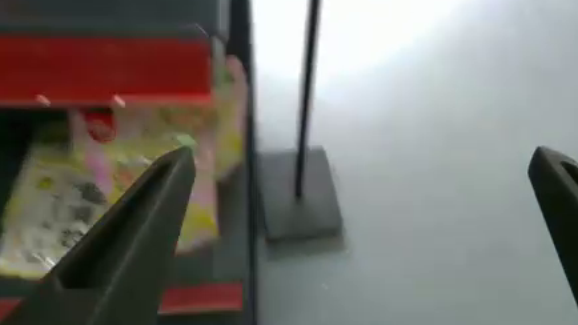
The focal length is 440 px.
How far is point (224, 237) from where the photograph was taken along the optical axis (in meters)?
0.641

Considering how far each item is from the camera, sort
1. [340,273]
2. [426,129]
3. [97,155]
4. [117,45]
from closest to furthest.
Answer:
[117,45]
[97,155]
[340,273]
[426,129]

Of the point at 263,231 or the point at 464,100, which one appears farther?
the point at 464,100

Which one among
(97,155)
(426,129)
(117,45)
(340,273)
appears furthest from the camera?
(426,129)

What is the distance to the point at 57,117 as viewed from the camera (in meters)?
0.727

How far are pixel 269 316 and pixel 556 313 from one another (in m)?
0.795

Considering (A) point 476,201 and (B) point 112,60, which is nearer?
(B) point 112,60

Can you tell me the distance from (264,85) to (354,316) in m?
0.800

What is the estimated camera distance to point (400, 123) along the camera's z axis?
1.453m

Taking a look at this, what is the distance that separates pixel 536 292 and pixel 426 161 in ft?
1.626

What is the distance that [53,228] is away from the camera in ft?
2.004

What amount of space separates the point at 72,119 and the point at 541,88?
1600mm

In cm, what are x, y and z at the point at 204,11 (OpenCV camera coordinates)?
(-5.1, -9.4, 28.0)

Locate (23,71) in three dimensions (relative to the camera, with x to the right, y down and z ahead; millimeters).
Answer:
(-153, -53, 269)

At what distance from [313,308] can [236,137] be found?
655 millimetres

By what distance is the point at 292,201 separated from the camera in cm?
121.2

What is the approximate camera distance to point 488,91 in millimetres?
1550

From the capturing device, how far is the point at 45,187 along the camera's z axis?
25.26 inches

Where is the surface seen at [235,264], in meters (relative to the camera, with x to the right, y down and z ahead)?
(-0.074, 0.142, 0.619)

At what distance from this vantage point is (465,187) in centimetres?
134.8

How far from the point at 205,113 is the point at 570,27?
179.1 cm

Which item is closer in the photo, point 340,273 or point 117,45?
point 117,45

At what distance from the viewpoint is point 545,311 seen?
115.8cm
